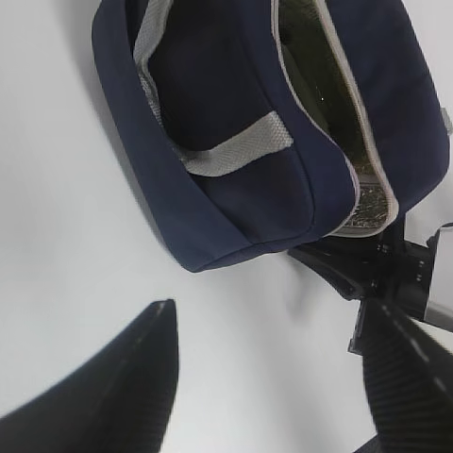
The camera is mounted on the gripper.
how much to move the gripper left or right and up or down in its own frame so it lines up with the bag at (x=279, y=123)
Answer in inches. right 0.4 in / up 1.2 in
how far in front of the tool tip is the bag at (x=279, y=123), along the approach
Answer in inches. 5.8 in
